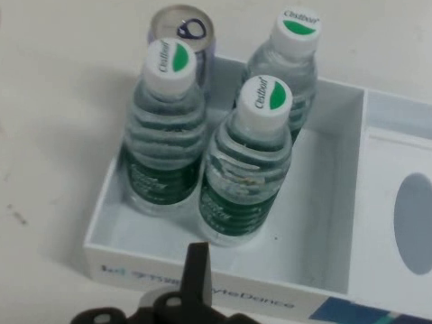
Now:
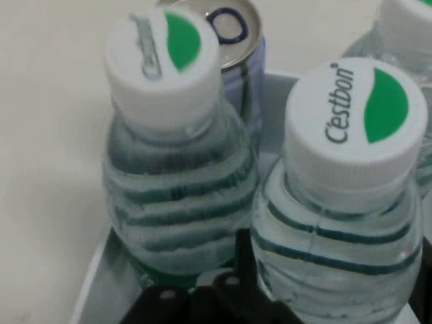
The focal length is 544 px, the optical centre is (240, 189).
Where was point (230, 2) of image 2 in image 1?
[197, 15]
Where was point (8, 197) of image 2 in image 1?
[38, 128]
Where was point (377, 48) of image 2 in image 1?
[272, 49]
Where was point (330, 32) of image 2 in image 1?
[256, 30]
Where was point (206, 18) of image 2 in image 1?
[183, 24]
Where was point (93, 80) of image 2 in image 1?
[92, 53]
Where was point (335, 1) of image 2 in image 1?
[260, 9]
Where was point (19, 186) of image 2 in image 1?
[45, 122]
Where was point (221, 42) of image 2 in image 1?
[191, 38]
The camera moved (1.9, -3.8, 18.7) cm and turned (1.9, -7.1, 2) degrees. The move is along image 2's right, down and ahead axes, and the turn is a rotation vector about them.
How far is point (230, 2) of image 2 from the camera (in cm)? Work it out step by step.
In image 1: (197, 15)
Lens distortion: small
With the camera's turn undone = (197, 15) rotated by (-1.9, 7.1, -2) degrees = (259, 36)
Parallax in y = 36 - 2 = 34 px
Pixels from centre = 36 - 189 = -153 px
Depth = (focal length * move down - pixels from centre * move ahead) / parallax = (544 * (-3.8) - (-153) * 18.7) / 34 = (-2067.2 - (-2861.1)) / 34 = 793.9 / 34 = 23.3 cm
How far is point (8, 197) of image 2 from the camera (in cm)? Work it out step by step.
In image 1: (38, 128)
Lens distortion: small
With the camera's turn undone = (38, 128) rotated by (-1.9, 7.1, -2) degrees = (111, 154)
Parallax in x = 111 - 8 = 103 px
Pixels from centre = 111 - 240 = -129 px
Depth = (focal length * move right - pixels from centre * move ahead) / parallax = (544 * 1.9 - (-129) * 18.7) / 103 = (1033.6 - (-2412.3)) / 103 = 3445.9 / 103 = 33.5 cm
